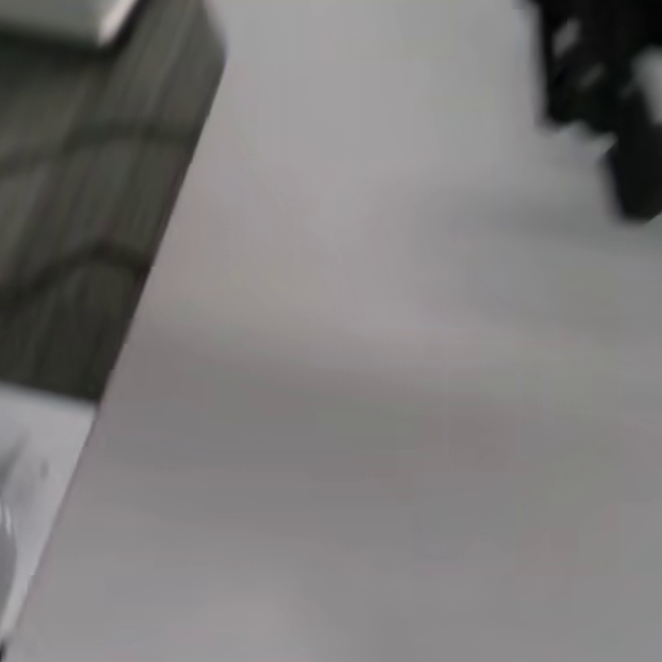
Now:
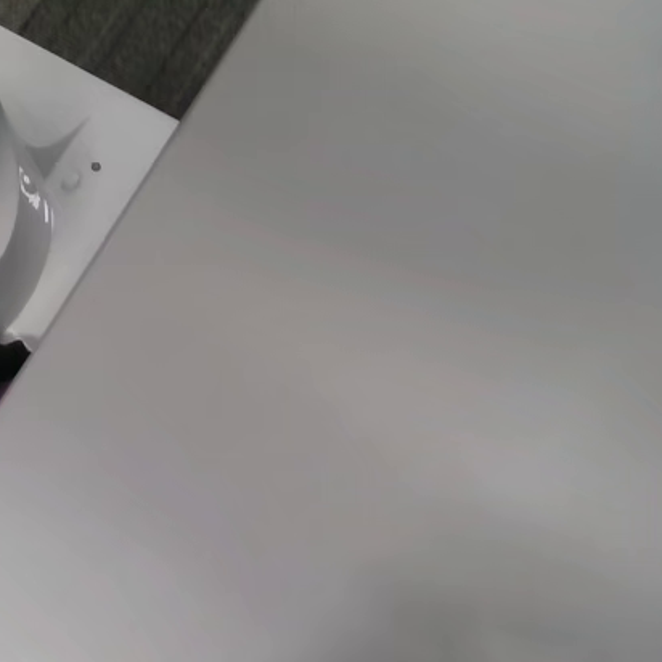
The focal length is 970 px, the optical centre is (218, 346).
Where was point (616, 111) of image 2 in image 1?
[394, 328]
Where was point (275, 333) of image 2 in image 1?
[199, 538]
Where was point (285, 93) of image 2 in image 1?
[167, 370]
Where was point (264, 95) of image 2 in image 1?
[152, 375]
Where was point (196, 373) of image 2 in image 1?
[148, 583]
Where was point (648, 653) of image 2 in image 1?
out of view
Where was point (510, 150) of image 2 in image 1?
[330, 370]
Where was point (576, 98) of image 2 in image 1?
[365, 326]
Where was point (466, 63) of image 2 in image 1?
[286, 321]
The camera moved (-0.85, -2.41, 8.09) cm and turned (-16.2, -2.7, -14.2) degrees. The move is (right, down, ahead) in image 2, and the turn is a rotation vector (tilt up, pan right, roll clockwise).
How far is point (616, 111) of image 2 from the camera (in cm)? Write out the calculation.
In image 1: (394, 328)
Lens distortion: small
With the camera's turn undone = (394, 328) rotated by (16.2, 2.7, 14.2) degrees = (484, 99)
Parallax in x = 484 − 616 = -132 px
Pixels from centre = 484 − 218 = 266 px
Depth = (focal length × move right − pixels from centre × move ahead) ÷ parallax = (970 × (-0.85) − 266 × 8.09) ÷ (-132) = (-824.5 − 2151.94) ÷ (-132) = -2976.44 ÷ (-132) = 22.5 cm
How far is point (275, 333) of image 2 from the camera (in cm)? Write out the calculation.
In image 1: (199, 538)
Lens distortion: small
With the camera's turn undone = (199, 538) rotated by (16.2, 2.7, 14.2) degrees = (232, 259)
Parallax in y = 259 − 333 = -74 px
Pixels from centre = 259 − 346 = -87 px
Depth = (focal length × move down − pixels from centre × move ahead) ÷ parallax = (970 × (-2.41) − (-87) × 8.09) ÷ (-74) = (-2337.7 − (-703.83)) ÷ (-74) = -1633.87 ÷ (-74) = 22.1 cm
